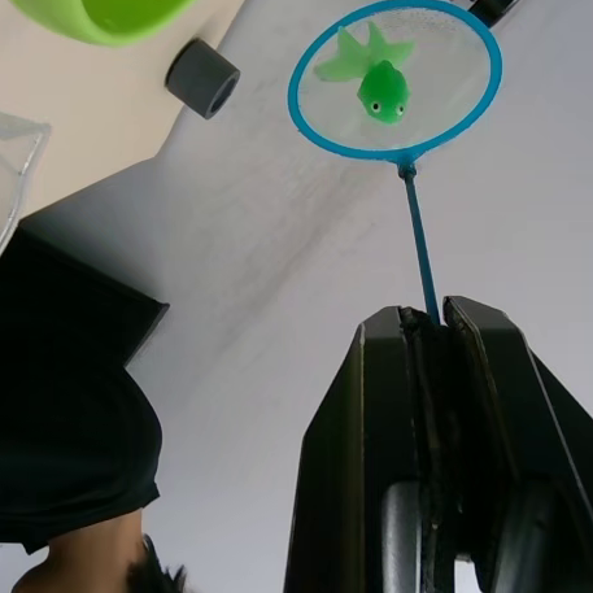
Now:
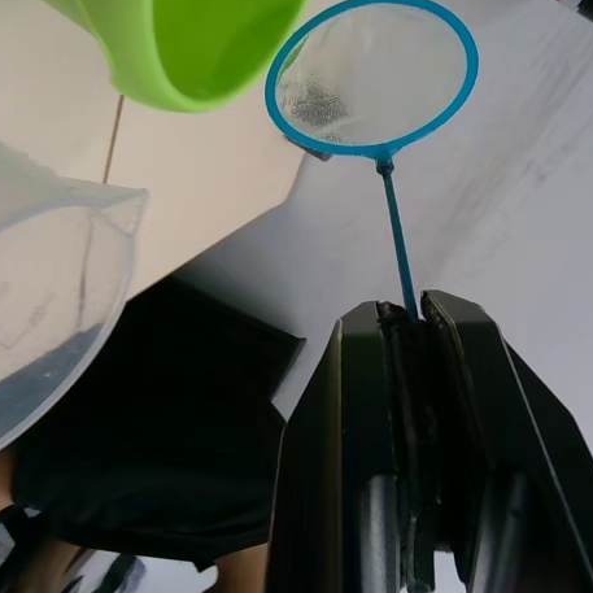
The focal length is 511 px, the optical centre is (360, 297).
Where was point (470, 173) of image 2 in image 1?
hidden
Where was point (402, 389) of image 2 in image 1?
on the gripper
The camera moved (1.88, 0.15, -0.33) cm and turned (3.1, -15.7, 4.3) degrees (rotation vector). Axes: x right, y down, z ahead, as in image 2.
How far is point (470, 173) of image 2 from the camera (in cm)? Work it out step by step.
In image 1: hidden, so can't triangulate
Estimated depth ≈ 66.6 cm
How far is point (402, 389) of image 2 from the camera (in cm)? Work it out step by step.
In image 1: it moves with the camera, so can't triangulate
Estimated depth ≈ 7.3 cm
